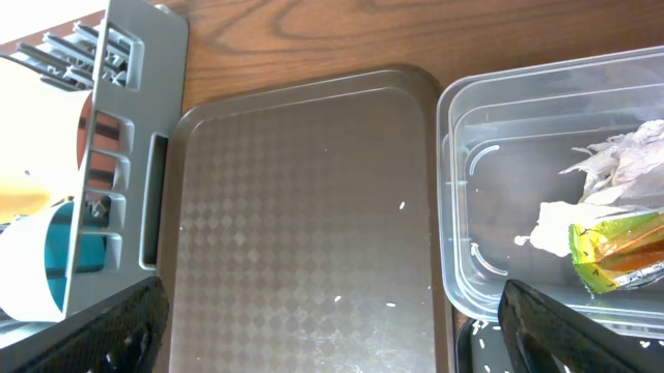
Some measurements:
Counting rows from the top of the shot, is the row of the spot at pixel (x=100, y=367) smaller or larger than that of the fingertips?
larger

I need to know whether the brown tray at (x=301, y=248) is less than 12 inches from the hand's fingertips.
yes

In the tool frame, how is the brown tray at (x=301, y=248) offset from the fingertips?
left by 1.1 inches, down by 4.6 inches, forward by 7.6 inches

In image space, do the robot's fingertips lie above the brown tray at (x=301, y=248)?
no

